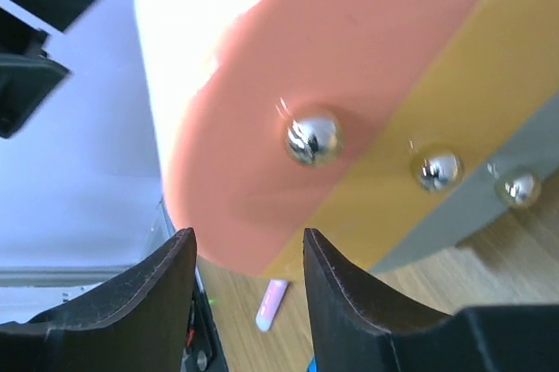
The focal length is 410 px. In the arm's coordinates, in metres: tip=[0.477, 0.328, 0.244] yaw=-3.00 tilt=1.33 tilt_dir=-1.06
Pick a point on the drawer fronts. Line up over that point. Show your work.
Drawer fronts: at (366, 67)
Going straight down, the gripper lands at: (537, 258)
Error right in the image ~ 0.035 m, after correcting for the viewing angle (in raw pixels, the point is left of the landing spot)
Error up in the image ~ 0.063 m
Image right, in the arm's axes = (cos(yaw), sin(yaw)) = (cos(-3.00), sin(-3.00)) = (-0.990, -0.141)
Image up, in the arm's axes = (-sin(yaw), cos(yaw)) = (0.141, -0.990)
Move = error right * image right + error up * image up = 0.035 * (-0.990, -0.141) + 0.063 * (0.141, -0.990) = (-0.026, -0.067) m
Target = tip + move = (0.477, 0.328) + (-0.026, -0.067) = (0.451, 0.261) m
Distance to move = sqrt((-0.026)**2 + (-0.067)**2) = 0.072 m
Lined up before the move (within 0.02 m)? 0.072 >= 0.02, so no
